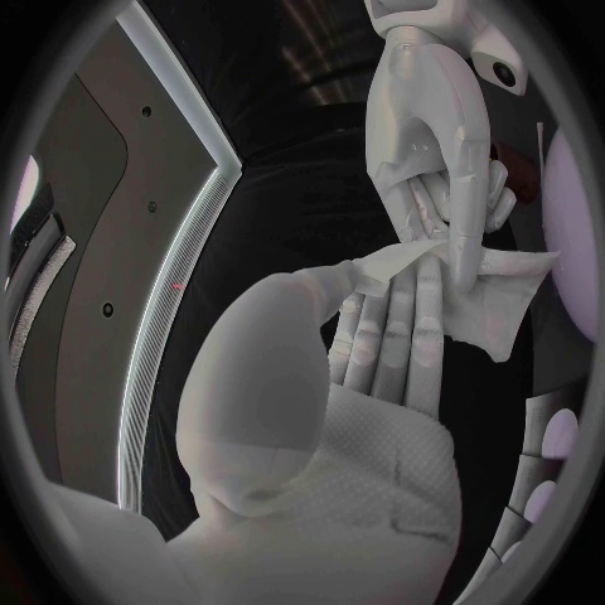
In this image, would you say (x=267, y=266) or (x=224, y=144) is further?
(x=224, y=144)

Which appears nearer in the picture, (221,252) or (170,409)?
(170,409)

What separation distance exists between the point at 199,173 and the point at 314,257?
1186 millimetres

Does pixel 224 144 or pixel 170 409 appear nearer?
pixel 170 409

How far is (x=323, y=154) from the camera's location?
102.3 centimetres

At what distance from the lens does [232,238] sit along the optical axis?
1.093 m

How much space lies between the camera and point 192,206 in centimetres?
110.8

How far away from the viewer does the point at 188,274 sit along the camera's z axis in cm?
115.6

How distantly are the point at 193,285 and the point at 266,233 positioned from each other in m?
0.652

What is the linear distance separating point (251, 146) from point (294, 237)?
105.4 cm

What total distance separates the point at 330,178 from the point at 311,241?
1.290 feet

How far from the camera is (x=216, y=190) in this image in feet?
4.195

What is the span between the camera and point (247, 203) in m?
1.187

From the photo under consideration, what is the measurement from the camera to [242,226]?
1.098 m

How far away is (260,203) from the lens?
1110 mm

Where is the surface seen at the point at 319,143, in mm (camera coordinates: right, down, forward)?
(109, -939, 1039)

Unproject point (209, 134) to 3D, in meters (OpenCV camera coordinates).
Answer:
(-0.804, -1.153, 1.047)
